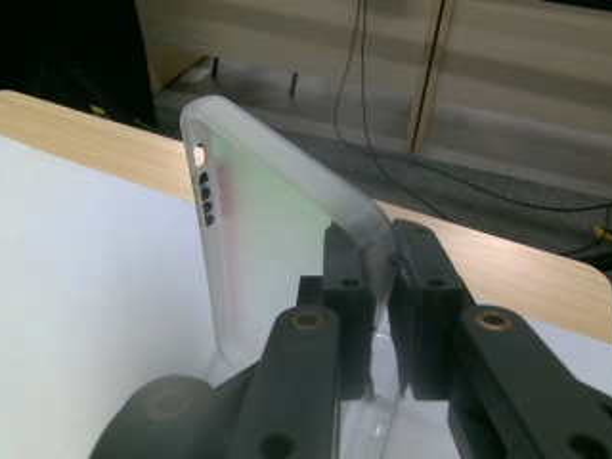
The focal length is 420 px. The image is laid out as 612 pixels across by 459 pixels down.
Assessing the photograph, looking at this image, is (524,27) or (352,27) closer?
(524,27)

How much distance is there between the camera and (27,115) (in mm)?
554

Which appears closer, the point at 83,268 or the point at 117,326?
the point at 117,326

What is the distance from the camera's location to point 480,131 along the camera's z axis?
1.706 m

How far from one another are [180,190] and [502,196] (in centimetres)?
132.7

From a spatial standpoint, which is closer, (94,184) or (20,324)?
(20,324)

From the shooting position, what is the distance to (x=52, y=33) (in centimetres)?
116.2

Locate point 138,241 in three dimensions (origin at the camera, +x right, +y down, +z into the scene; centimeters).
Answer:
(-14.5, 1.1, 37.6)

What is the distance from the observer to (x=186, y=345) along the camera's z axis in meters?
0.307

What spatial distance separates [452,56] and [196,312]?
4.062 feet

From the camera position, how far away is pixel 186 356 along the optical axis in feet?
0.987

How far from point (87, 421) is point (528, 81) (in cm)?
138.4

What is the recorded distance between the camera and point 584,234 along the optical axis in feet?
4.415

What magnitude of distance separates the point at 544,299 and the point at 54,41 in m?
1.348

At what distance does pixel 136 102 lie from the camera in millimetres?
1469

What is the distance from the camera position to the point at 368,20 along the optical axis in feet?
4.160

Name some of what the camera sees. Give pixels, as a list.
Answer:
- phone case (268,230)

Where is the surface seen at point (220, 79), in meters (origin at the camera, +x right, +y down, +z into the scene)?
(-0.408, -0.729, 2.048)
